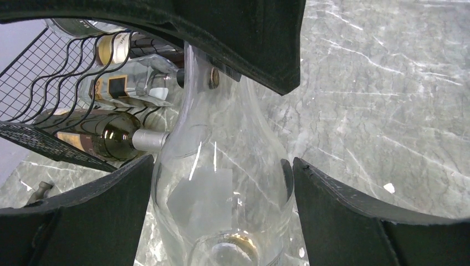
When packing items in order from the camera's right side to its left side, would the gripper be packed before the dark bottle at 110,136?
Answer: yes
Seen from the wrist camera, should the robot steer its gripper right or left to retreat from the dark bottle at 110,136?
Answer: right
